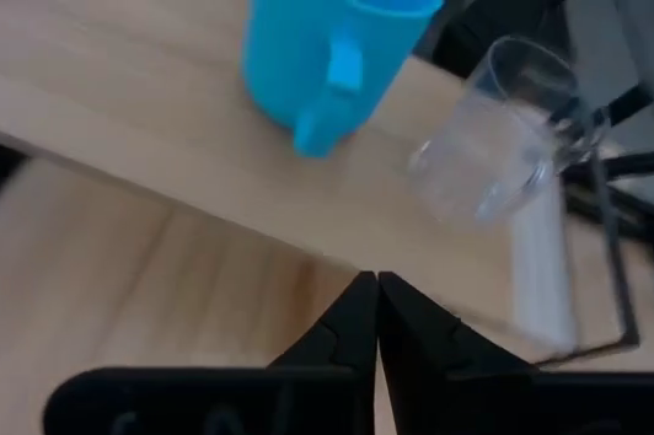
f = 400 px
Horizontally speaking, is the blue mug near column 325, row 55 right of the tool tip?
a: Yes
b: No
b
How big a vertical shift, in the gripper's own frame, aims the gripper at the blue mug near column 325, row 55?
a: 65 mm down
b: 65 mm up
b
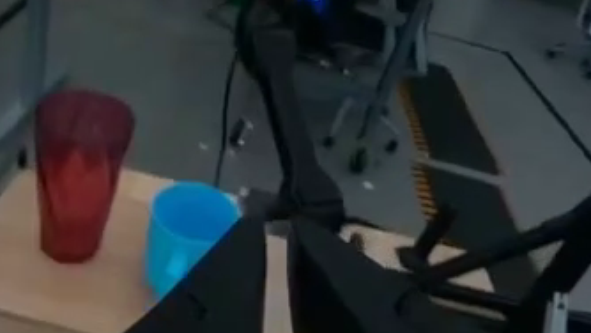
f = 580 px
Horizontally speaking, is the tumbler right of the tool tip?
a: No
b: Yes
a
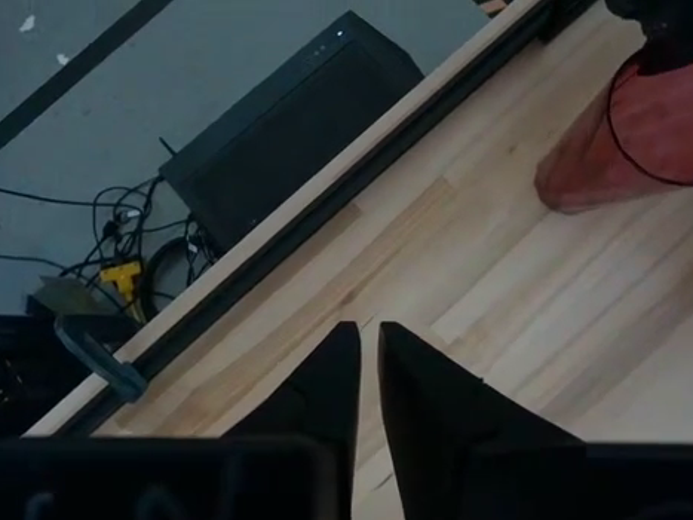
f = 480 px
Horizontally speaking, is the tumbler near column 637, row 135 right of the tool tip?
a: No
b: Yes
b
